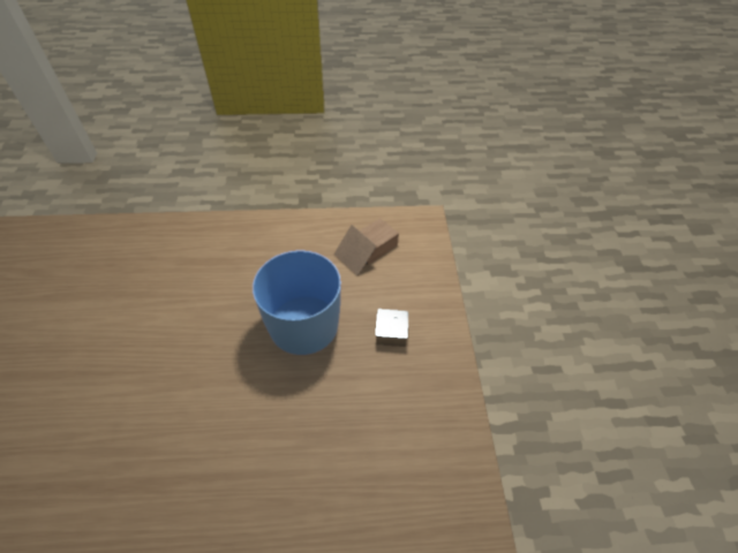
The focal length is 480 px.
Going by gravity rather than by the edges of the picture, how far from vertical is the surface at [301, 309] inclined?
approx. 90°
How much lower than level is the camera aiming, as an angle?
approx. 52°
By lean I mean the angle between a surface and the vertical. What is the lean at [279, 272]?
approx. 2°
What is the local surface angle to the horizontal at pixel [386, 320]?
approx. 1°
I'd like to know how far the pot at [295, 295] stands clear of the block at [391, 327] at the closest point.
approx. 3.4 inches
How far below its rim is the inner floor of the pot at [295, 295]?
approx. 6.3 inches
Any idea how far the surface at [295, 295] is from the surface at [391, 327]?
approx. 10.1 inches
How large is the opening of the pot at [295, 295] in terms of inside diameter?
approx. 7.1 inches
